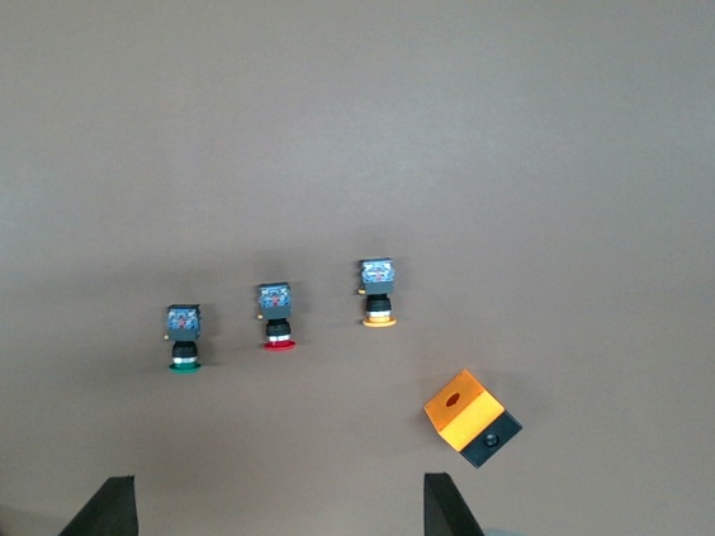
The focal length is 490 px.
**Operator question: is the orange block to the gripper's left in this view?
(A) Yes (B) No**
B

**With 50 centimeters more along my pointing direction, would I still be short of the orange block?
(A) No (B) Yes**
A

